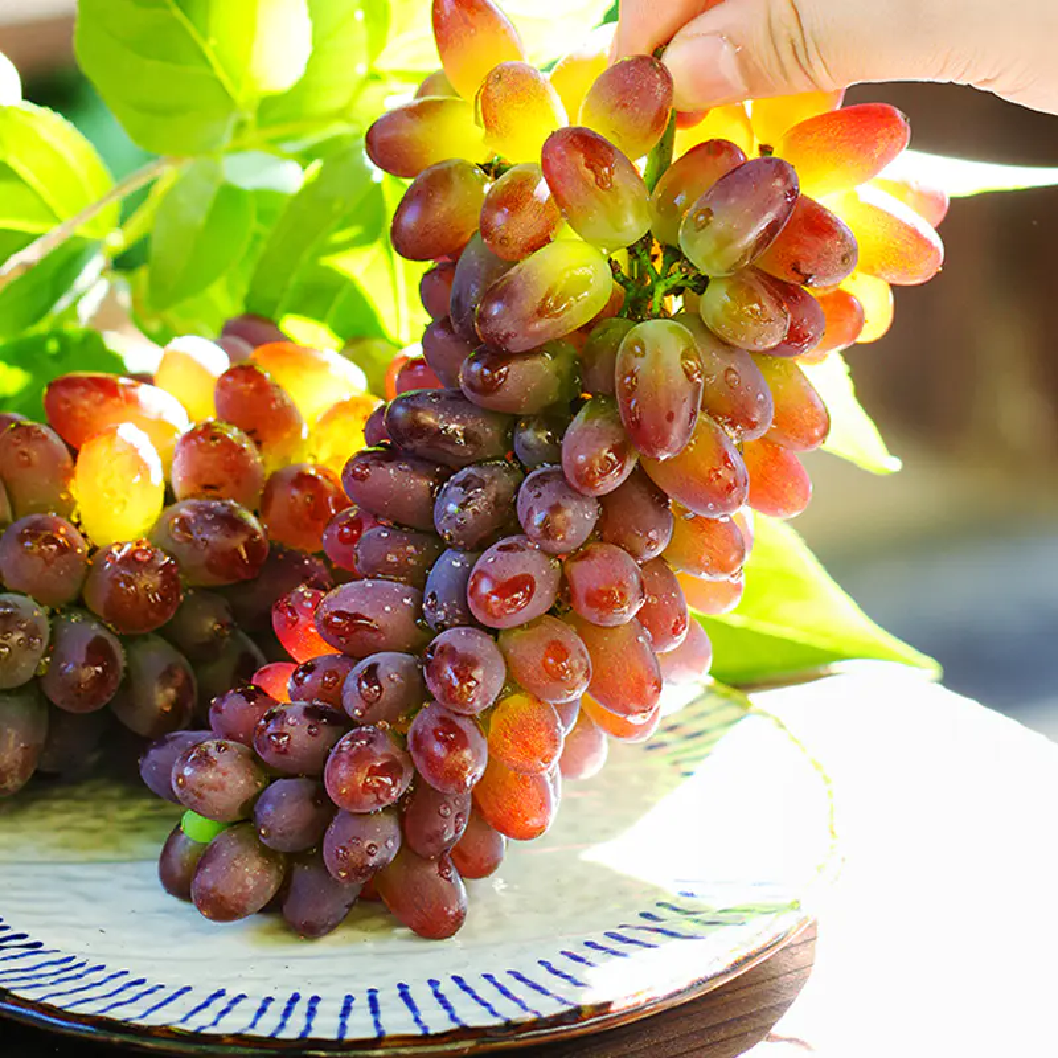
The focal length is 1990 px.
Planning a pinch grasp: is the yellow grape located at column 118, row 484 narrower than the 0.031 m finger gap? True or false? true
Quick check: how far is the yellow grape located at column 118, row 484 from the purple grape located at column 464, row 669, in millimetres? 93 mm
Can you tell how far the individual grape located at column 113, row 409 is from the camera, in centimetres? 40 cm
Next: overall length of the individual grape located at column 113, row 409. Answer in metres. 0.03 m
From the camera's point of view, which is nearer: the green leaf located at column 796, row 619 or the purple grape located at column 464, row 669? the purple grape
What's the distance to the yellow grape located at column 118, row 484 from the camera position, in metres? 0.38 m
